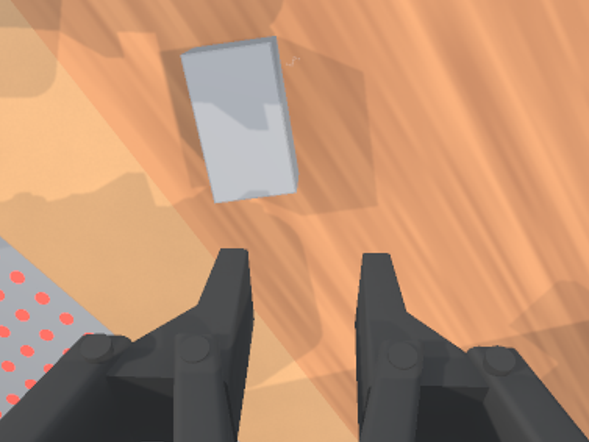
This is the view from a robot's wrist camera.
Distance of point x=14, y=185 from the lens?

I'd estimate 16.9 cm.

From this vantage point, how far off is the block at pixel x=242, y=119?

About 14.0 cm.

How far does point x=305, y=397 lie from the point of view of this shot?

Approximately 19.7 cm.

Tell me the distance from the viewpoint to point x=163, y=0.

That's 14.5 cm.

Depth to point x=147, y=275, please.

About 18.0 cm from the camera.

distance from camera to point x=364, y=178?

It's 16.3 cm away.

